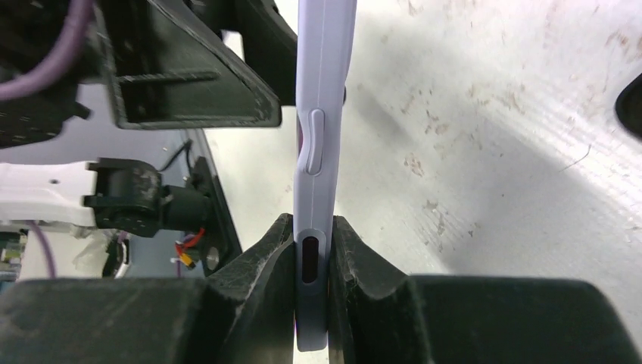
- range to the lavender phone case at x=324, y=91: 9.0 cm
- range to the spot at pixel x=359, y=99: 30.4 cm
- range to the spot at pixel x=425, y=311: 3.1 cm
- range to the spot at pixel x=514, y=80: 20.4 cm
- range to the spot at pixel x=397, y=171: 25.8 cm
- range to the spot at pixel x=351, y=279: 7.7 cm
